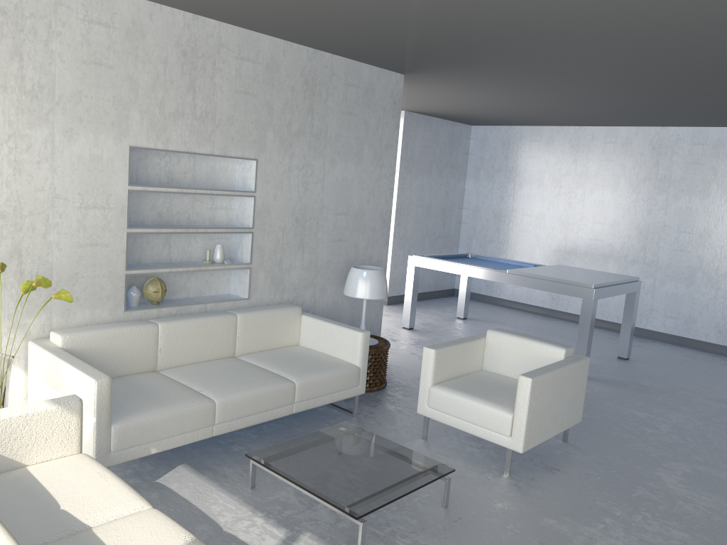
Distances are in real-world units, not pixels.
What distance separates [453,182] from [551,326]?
248cm

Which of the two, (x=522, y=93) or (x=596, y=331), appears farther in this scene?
(x=596, y=331)

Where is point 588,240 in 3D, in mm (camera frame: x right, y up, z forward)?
(2856, 409, 7978)

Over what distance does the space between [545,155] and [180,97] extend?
5716 millimetres

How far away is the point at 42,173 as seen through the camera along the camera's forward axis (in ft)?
10.9

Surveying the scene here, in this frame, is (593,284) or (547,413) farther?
(593,284)

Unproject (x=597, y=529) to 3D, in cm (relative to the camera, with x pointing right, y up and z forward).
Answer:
(114, -126, 308)

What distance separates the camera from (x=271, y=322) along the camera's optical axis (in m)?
4.35

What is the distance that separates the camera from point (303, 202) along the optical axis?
4.72 metres

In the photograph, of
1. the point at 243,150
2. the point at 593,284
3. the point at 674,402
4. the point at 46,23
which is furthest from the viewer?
the point at 593,284

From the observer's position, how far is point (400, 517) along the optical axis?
304 centimetres

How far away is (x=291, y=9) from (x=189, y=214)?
152 centimetres

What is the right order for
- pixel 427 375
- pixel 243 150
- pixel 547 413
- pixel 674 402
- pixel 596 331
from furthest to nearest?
pixel 596 331 → pixel 674 402 → pixel 243 150 → pixel 427 375 → pixel 547 413

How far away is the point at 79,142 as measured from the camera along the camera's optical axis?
3441mm

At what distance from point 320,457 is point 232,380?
2.59ft

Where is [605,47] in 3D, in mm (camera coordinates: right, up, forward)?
(1457, 1354, 3795)

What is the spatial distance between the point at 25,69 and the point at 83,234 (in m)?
0.90

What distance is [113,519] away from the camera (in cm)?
217

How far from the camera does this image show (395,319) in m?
7.43

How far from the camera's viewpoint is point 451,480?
3.46m

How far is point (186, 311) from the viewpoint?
411 centimetres

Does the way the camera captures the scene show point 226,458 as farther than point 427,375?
No

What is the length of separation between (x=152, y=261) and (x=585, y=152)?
5.86 metres
